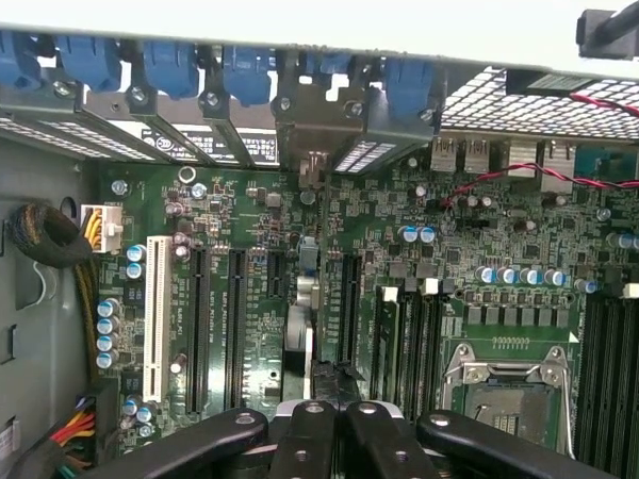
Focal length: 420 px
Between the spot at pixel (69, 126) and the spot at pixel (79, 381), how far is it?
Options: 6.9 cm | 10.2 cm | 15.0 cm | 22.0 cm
15.0 cm
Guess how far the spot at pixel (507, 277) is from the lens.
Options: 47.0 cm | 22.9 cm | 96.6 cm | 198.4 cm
22.9 cm
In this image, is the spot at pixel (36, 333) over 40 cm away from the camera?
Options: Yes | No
No
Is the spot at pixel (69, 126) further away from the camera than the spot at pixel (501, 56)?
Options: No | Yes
Yes
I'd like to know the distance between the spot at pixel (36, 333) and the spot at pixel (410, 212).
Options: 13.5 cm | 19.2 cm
19.2 cm
